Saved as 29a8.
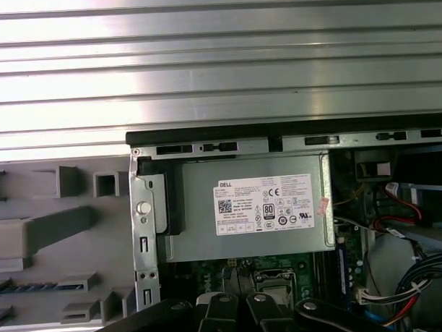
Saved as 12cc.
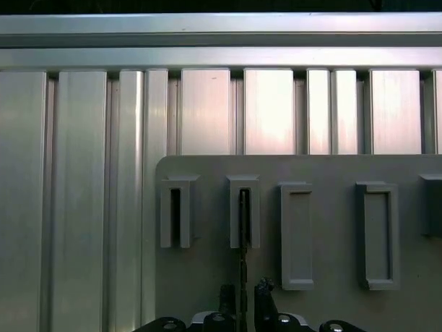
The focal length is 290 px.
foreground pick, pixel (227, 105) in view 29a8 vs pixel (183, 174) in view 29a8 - pixel (183, 174) in view 29a8
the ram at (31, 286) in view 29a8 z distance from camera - 13.9 inches
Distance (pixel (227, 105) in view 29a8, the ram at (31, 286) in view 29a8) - 13.5 inches
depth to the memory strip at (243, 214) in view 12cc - 6.0 inches
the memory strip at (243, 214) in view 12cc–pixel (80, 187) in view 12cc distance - 4.1 inches
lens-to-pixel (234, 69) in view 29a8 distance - 15.3 inches
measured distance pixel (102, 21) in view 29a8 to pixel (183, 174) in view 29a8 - 11.4 inches
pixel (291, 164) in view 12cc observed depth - 6.8 inches
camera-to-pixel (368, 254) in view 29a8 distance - 14.7 inches
